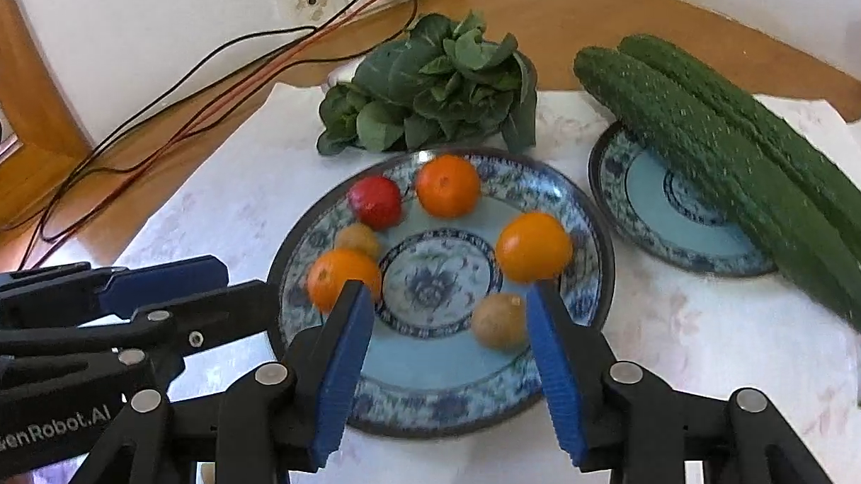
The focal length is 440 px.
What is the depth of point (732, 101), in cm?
21.4
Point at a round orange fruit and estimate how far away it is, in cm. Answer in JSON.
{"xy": [335, 267], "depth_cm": 19.5}
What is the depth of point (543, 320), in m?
0.101
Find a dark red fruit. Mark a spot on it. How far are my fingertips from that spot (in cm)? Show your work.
Where the fingertips would meet: pixel (456, 299), depth: about 12.9 cm
Dark red fruit: pixel (374, 197), depth: about 23.4 cm
Ahead = object depth - fingertip depth = 23.4 - 12.9 = 10.5 cm
Right of the fingertips: about -4.4 cm
Down from the fingertips: about -2.7 cm
Distance = sqrt(ahead^2 + right^2 + down^2) = sqrt(10.5^2 + (-4.4)^2 + (-2.7)^2) = 11.7 cm
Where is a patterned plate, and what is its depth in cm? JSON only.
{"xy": [653, 206], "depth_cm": 22.5}
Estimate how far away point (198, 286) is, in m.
0.155
